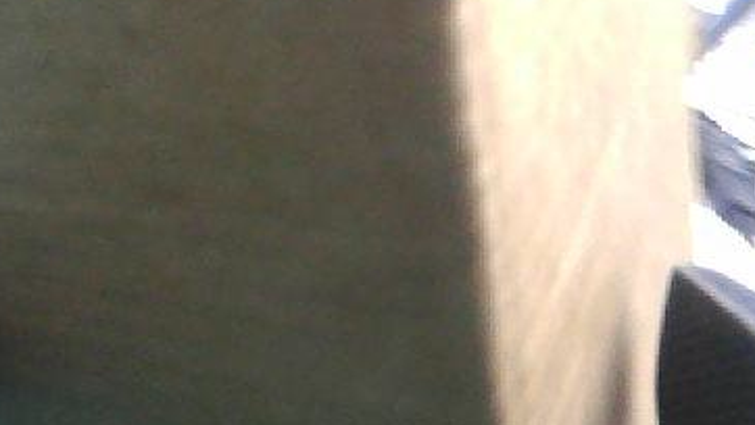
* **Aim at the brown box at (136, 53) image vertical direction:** Up
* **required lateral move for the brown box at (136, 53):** Left
